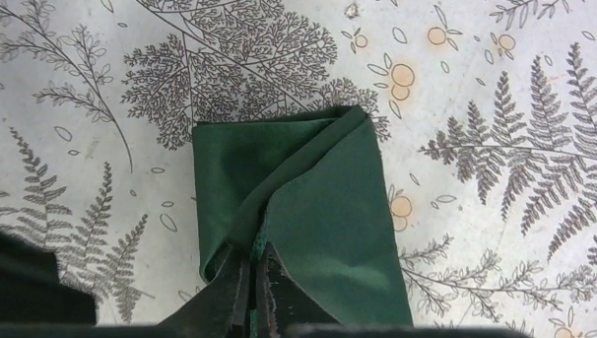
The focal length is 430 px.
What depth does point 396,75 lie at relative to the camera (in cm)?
20.2

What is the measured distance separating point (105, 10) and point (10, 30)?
0.04 meters

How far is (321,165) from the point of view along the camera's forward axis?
18.5 centimetres

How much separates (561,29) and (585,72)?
2.4 cm

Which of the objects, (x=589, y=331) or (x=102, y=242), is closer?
(x=102, y=242)

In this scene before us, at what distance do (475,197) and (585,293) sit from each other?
0.07 metres

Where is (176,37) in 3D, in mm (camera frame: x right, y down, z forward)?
(-54, -57, 186)

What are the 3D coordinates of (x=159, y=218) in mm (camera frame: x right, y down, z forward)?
(-62, 22, 183)

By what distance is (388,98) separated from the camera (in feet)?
0.66

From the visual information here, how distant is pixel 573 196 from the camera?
0.22 m

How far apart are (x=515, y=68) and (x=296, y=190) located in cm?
12.1

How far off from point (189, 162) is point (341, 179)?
67 millimetres

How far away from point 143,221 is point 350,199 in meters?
0.09

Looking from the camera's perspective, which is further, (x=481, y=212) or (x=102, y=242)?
(x=481, y=212)

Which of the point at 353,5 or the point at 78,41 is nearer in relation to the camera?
the point at 78,41

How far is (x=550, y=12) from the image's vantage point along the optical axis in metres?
0.21

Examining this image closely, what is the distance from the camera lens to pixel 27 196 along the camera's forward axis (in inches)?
6.84

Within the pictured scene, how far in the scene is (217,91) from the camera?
0.19 metres

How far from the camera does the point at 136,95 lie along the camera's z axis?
0.18 m

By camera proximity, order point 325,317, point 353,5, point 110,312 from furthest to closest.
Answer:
1. point 353,5
2. point 110,312
3. point 325,317

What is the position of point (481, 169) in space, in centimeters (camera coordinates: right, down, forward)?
(8.5, 0.0, 20.9)

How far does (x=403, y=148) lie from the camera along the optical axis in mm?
202

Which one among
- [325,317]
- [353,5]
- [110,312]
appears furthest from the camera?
[353,5]
